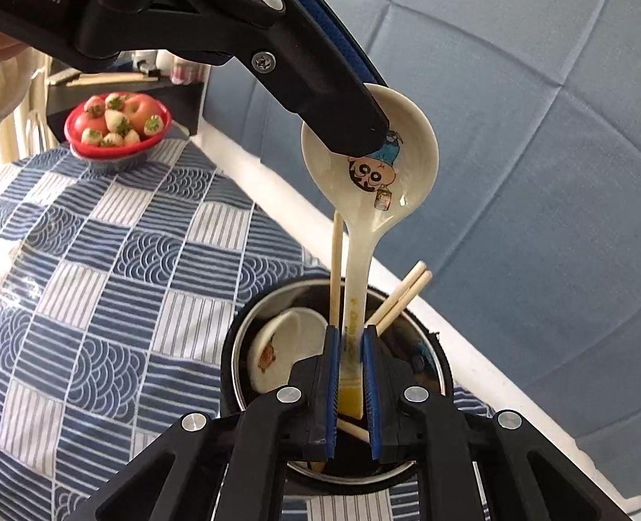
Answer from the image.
1. Give the pixel coordinates of a round metal utensil holder. (Use can't see it if it's out of view.)
(x=255, y=321)
2. Checking: how far is the grey-blue padded panel seen at (x=571, y=126) from my camera right now (cm)? Reply in plain English. (Use can't see it if it's out of view.)
18.9cm.
3. Any cream ceramic spoon in view?
yes
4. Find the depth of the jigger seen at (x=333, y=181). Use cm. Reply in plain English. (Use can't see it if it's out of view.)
can't see it
5. Locate a blue-and-white patterned tablecloth and estimate the distance from the camera (cm). (Use can't see it if it's out of view.)
(x=95, y=276), 27.1cm
